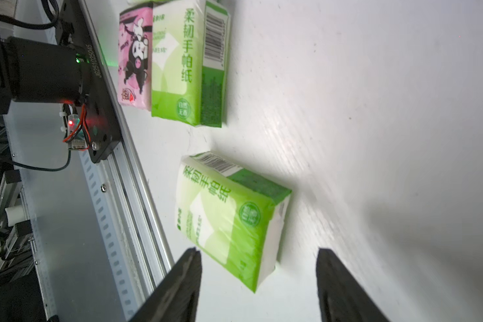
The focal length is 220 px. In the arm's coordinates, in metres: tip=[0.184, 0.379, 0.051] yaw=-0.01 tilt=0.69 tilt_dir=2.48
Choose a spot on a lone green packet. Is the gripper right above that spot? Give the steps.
Lone green packet: at (231, 216)
Spot straight below the gripper: (296, 220)
Gap right in the picture ~ -0.026 m
Gap up in the picture ~ 0.007 m
Picture right, in the arm's axes = (cos(yaw), sin(yaw)) = (cos(-0.01), sin(-0.01)) = (1.000, -0.010)
Picture up, in the arm's axes = (-sin(yaw), cos(yaw)) = (0.010, 1.000)
Move = gap right * picture right + gap up * picture up = -0.026 * (1.000, -0.010) + 0.007 * (0.010, 1.000) = (-0.026, 0.007) m
New position = tip + move = (0.184, 0.379) + (-0.026, 0.007) = (0.158, 0.386) m
Distance to move = sqrt((-0.026)**2 + 0.007**2) = 0.027 m
Lined up (within 0.02 m)? 0.027 >= 0.02, so no
